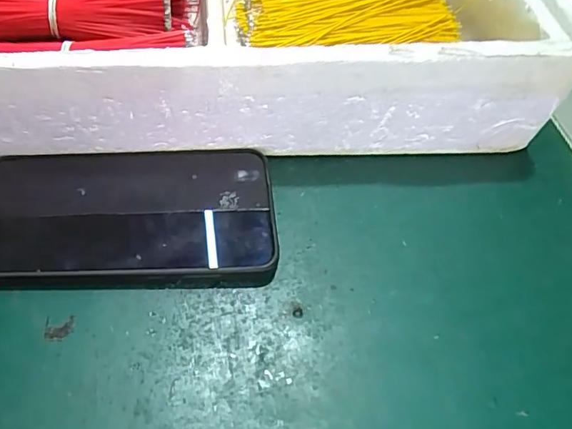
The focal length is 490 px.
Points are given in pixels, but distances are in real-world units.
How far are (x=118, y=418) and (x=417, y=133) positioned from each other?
0.715ft

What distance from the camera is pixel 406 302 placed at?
0.266 metres

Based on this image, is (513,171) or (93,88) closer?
(93,88)

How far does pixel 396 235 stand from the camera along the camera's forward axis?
0.945 feet

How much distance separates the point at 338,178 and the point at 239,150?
6.2 centimetres

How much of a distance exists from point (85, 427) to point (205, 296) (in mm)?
80

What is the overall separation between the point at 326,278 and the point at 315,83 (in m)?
0.102

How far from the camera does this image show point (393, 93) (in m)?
0.266

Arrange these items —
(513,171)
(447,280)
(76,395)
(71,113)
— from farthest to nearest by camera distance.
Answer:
(513,171)
(447,280)
(71,113)
(76,395)

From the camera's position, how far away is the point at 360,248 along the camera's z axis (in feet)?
0.919

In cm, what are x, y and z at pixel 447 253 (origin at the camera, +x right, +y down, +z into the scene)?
(8.3, 1.9, 28.4)

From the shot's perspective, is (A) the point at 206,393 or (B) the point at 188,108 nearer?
(A) the point at 206,393

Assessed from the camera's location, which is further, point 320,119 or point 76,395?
point 320,119

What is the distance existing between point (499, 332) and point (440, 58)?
13.5 cm

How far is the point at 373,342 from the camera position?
252mm

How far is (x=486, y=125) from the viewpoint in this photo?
29.7 cm

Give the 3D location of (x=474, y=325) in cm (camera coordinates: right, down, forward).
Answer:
(8.8, 5.2, 26.5)

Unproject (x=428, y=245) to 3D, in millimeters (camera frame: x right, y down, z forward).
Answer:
(74, 15, 286)

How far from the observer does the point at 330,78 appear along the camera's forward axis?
250mm

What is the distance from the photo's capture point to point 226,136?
0.279 metres

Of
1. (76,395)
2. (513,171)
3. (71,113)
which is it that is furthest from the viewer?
(513,171)

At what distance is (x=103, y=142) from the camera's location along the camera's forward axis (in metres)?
0.270

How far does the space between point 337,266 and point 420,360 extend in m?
0.057
